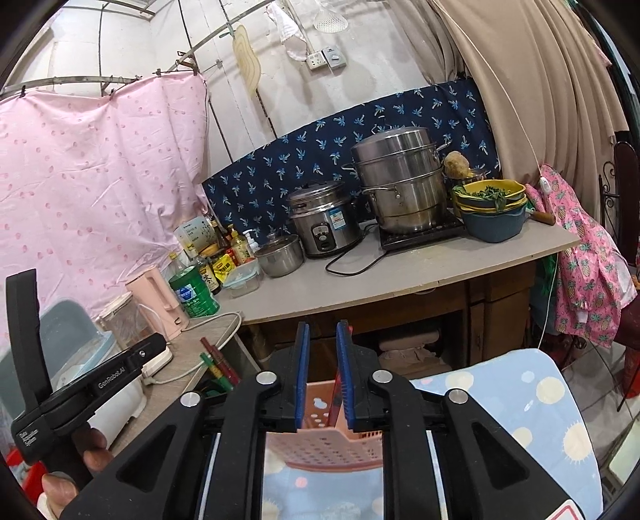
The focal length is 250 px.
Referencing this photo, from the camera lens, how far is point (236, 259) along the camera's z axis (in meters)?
1.101

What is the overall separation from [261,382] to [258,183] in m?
1.201

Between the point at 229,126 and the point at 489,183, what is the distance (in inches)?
49.66

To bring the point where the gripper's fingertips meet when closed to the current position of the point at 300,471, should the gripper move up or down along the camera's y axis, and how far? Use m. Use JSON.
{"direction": "down", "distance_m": 0.271}

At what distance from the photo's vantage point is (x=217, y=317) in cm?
74.0

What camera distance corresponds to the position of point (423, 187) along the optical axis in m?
0.674

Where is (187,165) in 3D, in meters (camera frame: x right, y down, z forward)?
(-0.674, -0.520, 1.037)

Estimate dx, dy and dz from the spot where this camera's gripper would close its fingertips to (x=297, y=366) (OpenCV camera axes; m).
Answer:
(-0.010, -0.001, -0.043)

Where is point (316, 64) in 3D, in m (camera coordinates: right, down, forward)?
(-0.026, -0.975, 0.883)

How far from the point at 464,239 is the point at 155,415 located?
0.968 metres

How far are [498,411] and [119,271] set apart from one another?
1.100 m

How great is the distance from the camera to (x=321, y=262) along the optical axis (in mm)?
933

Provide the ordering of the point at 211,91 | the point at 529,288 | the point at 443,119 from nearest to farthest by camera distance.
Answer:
the point at 529,288 < the point at 443,119 < the point at 211,91

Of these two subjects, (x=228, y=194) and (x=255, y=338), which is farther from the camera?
(x=228, y=194)

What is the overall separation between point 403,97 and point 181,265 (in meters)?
1.235

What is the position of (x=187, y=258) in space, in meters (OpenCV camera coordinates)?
(-0.651, -0.050, 1.081)

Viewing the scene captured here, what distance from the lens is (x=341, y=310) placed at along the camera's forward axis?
75.9 centimetres

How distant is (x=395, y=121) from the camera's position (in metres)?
0.890

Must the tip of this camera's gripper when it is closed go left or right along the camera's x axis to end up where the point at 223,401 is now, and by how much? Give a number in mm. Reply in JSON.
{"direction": "left", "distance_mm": 34}

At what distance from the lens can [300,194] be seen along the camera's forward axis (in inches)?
34.19

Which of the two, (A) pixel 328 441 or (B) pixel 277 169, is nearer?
(A) pixel 328 441

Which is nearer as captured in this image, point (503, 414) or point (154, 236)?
point (503, 414)

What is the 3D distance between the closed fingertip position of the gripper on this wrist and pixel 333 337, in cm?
73.9

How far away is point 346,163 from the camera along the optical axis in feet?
3.338

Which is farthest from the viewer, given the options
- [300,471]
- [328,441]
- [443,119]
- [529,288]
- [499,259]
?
[443,119]

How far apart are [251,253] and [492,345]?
1122 mm

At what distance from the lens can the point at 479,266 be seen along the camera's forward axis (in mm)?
537
